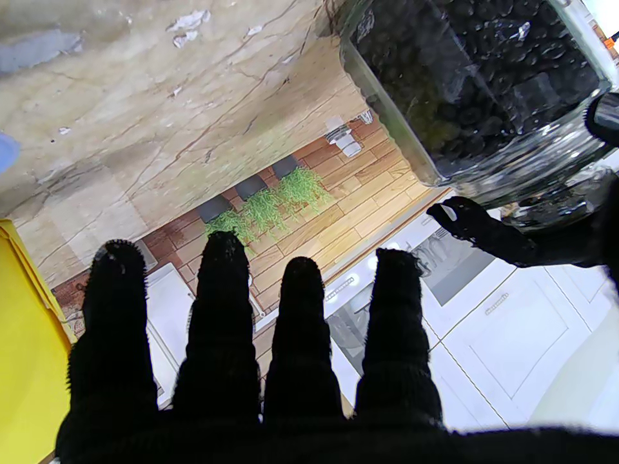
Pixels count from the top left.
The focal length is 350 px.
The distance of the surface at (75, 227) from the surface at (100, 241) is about 8.4 centimetres.
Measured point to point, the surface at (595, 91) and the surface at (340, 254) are 50.2 centimetres apart.
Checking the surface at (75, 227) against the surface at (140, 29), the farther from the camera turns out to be the surface at (75, 227).
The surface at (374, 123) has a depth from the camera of 76.2 centimetres.
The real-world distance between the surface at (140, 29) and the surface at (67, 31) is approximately 2.6 centimetres.
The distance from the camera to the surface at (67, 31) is 10.0 centimetres.
